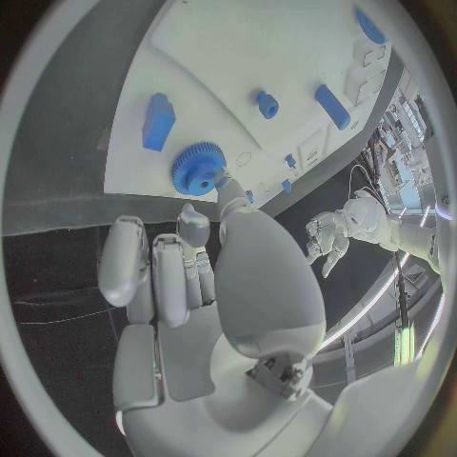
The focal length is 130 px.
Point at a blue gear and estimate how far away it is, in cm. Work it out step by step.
Location: (194, 171)
Opposite edges: (184, 193), (211, 143)
Apparent span = √((211 − 184)² + (193 − 143)²) = 57 px
Physical span ≈ 5.3 cm
Depth = focal length × physical span ÷ apparent span = 130 × 5.3 ÷ 57 = 12.1 cm
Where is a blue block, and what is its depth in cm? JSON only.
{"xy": [161, 118], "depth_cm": 5.3}
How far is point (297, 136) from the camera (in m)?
0.157
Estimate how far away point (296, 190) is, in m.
0.434
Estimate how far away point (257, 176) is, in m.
0.222
